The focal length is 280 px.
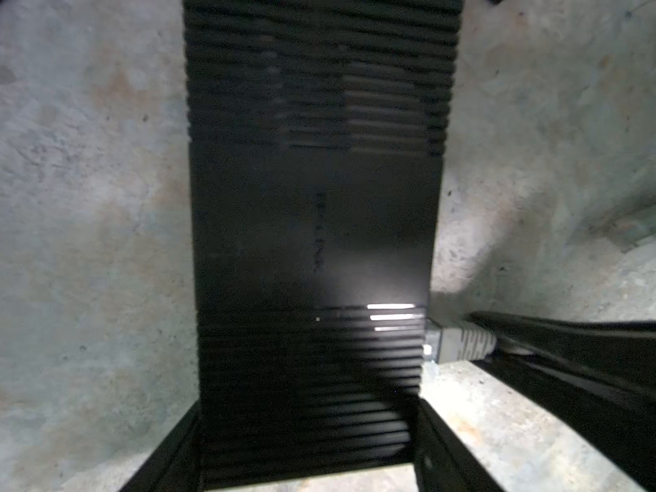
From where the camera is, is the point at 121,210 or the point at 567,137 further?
the point at 567,137

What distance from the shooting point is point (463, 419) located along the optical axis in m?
0.13

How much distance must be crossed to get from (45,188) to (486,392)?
180 mm

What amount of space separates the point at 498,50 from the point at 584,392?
0.348 ft

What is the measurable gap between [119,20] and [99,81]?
0.055 feet

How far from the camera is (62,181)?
7.7cm

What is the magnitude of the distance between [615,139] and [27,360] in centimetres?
23.1

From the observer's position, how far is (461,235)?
112 mm

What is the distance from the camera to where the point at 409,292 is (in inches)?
3.15

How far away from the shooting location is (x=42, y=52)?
2.82 inches

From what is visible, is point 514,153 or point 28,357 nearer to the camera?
point 28,357

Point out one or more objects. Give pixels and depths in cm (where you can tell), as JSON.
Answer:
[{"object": "switch", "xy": [311, 238]}, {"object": "plug", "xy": [461, 341], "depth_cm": 9.8}]

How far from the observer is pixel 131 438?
9.3cm

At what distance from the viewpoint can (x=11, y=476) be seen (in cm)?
8.5

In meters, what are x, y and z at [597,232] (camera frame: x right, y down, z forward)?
(0.115, -0.005, 0.129)

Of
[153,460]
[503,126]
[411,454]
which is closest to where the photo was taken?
[153,460]

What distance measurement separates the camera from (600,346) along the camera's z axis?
0.254ft

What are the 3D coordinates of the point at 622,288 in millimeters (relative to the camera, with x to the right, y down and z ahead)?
(135, 18, 137)
